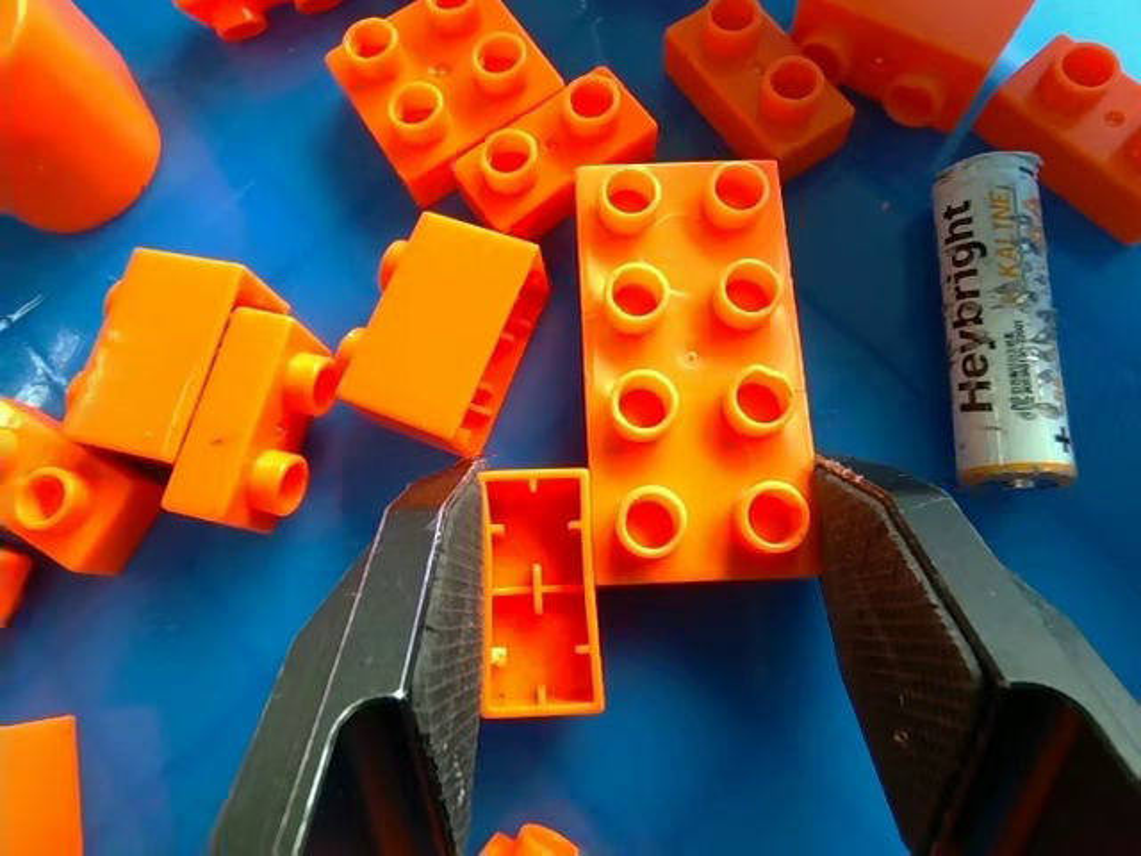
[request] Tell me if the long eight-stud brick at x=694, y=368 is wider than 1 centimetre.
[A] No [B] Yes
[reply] B
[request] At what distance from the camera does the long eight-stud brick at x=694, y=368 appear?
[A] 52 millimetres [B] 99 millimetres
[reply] B
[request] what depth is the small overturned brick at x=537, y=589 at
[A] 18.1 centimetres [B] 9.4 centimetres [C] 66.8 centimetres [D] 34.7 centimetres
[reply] B
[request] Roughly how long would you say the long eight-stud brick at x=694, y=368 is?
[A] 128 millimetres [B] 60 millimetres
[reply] B
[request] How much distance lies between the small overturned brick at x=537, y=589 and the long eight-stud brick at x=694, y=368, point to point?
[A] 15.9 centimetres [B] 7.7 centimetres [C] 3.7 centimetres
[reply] C
